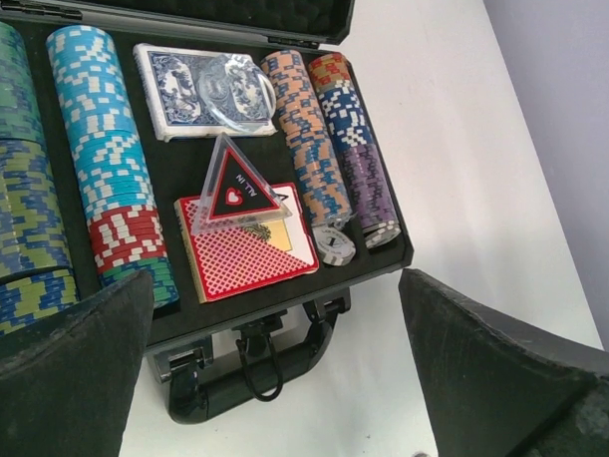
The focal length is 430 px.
Question: What's the spatial distance between the blue deck at column 179, row 92 and the handle at column 255, row 377? Roughly is fine.
Answer: In the real scene, the blue deck at column 179, row 92 and the handle at column 255, row 377 are separated by 200mm, point to point.

Question: Is the separation between the blue deck at column 179, row 92 and the camera under 700mm? (Y/N)
Answer: Y

Question: Quick one: depth of the spot at pixel column 69, row 418? Roughly is fine.
Answer: The spot at pixel column 69, row 418 sits 86mm from the camera.

Question: What's the z-distance of the red deck at column 245, row 257 from the camera? Roughly is fine.
Answer: From the look of it, the red deck at column 245, row 257 is 273mm from the camera.

Question: Now determine: the spot at pixel column 356, row 370 or the handle at column 255, row 377, which is farther from the camera?
Answer: As for the spot at pixel column 356, row 370 and the handle at column 255, row 377, the farther away is the spot at pixel column 356, row 370.

Question: Range to the triangular button at column 235, row 187? Roughly is fine.
Answer: The camera depth at the triangular button at column 235, row 187 is 270mm.

